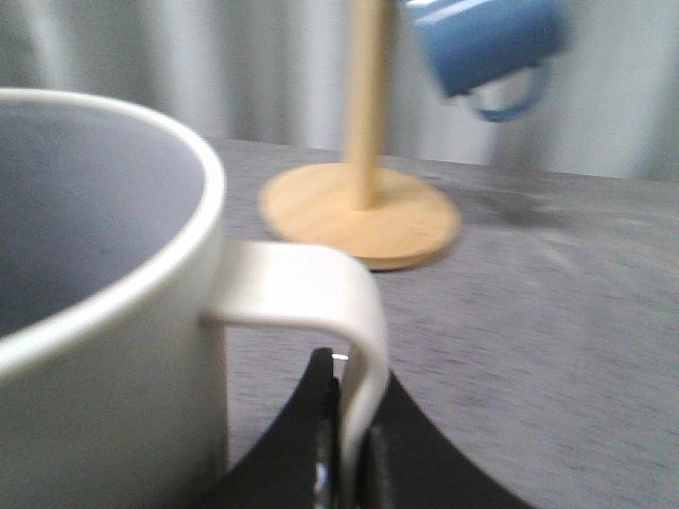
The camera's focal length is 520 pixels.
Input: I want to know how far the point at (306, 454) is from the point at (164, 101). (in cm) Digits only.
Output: 49.0
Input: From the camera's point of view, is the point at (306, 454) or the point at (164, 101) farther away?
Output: point at (164, 101)
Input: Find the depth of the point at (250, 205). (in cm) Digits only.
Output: 37.3
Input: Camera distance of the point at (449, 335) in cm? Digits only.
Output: 26.0
